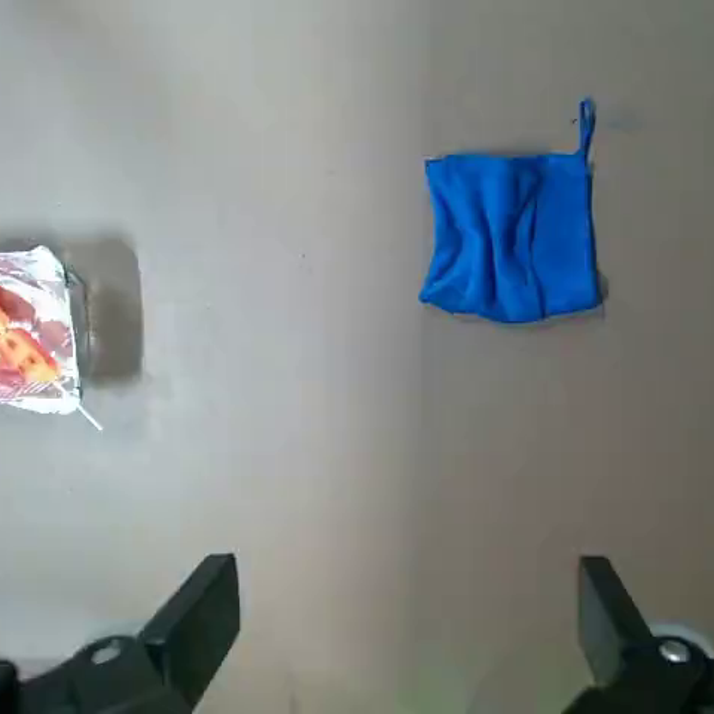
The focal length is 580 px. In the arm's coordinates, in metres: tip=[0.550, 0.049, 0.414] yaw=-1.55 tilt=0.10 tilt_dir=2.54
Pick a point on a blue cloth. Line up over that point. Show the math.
Blue cloth: pixel (512, 261)
Going straight down, the gripper lands at: (459, 334)
Error right in the image ≈ 0.048 m
Error up in the image ≈ 0.070 m
Image right, in the arm's axes = (cos(yaw), sin(yaw)) = (cos(-1.55), sin(-1.55)) = (0.021, -1.000)
Image up, in the arm's axes = (-sin(yaw), cos(yaw)) = (1.000, 0.021)
Move = error right × image right + error up × image up = 0.048 × (0.021, -1.000) + 0.070 × (1.000, 0.021) = (0.071, -0.047) m
Goal = tip + move = (0.550, 0.049) + (0.071, -0.047) = (0.621, 0.002) m
Length of the move = √(0.071² + (-0.047)²) = 0.085 m
Lined up to begin with (within 0.02 m)? 0.085 ≥ 0.02, so no
